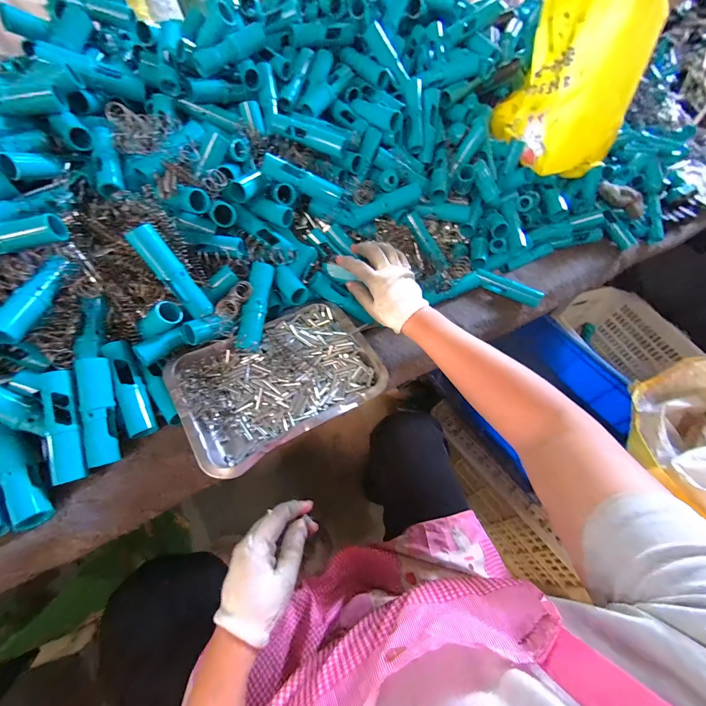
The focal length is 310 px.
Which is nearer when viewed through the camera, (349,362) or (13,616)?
(349,362)

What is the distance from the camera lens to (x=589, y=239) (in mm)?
671

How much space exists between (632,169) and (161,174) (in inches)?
39.46

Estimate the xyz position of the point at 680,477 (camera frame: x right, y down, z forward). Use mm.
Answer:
(454, 172, 430)

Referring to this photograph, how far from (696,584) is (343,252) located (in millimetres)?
509

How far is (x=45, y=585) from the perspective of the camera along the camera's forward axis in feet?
1.81

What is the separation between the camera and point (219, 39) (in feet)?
1.59

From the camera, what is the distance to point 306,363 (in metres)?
0.42

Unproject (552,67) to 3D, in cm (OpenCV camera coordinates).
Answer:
(36.9, -52.8, 57.5)

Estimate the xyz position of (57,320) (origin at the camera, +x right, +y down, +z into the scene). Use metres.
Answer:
(-0.352, -0.039, 0.370)

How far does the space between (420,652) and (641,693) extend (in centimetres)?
11.5

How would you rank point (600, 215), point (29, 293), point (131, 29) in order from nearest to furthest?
point (29, 293) → point (131, 29) → point (600, 215)

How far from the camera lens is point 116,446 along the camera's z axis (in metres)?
0.35

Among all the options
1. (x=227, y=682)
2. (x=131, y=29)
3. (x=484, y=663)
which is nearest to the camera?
(x=484, y=663)

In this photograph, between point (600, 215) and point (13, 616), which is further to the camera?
point (600, 215)

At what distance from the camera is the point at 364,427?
1.09 metres

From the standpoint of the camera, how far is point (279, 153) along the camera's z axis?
0.50 meters

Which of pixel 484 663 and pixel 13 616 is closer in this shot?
pixel 484 663

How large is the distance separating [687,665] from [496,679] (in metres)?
0.10

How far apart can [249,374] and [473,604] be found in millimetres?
339

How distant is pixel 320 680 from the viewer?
0.26m

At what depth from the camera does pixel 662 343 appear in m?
1.06

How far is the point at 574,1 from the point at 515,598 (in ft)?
2.73
